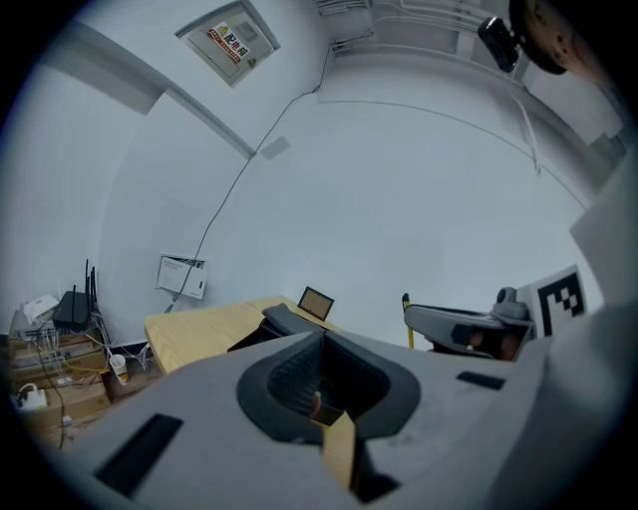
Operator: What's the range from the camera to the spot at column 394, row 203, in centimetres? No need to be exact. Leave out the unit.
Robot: 63
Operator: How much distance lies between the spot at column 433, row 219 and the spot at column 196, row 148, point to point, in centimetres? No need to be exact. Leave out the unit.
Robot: 121
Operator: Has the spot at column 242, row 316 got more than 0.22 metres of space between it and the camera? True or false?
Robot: True
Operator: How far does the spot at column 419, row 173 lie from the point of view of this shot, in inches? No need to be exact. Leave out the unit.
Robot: 24
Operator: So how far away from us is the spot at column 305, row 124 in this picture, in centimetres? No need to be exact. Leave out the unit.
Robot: 87
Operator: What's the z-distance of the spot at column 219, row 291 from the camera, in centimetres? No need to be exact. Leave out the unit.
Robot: 91
